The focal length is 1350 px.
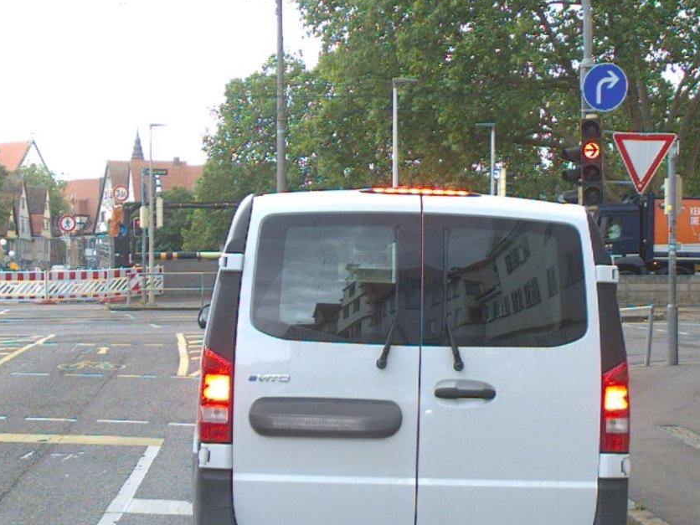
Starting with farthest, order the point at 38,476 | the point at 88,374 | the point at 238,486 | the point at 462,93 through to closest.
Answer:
the point at 462,93, the point at 88,374, the point at 38,476, the point at 238,486

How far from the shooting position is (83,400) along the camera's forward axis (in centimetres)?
1493

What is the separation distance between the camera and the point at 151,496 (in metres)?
9.26

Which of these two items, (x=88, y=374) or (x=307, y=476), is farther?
(x=88, y=374)

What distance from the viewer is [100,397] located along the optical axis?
15.3 m

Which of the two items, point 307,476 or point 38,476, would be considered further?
point 38,476

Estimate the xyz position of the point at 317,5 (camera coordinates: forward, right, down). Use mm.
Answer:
(45106, -1069, -8136)

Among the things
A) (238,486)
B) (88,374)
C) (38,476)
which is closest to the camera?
(238,486)

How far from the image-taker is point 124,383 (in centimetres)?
1685

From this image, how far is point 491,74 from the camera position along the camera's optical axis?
42078mm

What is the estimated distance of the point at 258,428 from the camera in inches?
213

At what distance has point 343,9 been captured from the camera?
148 ft

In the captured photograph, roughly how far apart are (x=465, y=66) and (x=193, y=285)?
41.0 ft

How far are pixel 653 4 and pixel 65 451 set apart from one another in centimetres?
3672

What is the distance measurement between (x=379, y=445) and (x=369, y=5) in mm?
39086

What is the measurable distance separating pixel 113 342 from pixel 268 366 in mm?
19684

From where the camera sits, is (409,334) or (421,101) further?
(421,101)

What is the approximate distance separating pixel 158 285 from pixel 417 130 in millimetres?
10746

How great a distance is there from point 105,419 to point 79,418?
0.31 m

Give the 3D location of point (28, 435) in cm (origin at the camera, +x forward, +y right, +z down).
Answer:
(1201, -286, 147)

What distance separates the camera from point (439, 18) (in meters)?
41.5

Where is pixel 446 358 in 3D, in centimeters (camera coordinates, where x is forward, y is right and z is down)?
(543, 39, 37)

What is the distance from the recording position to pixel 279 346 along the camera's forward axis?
17.8 ft
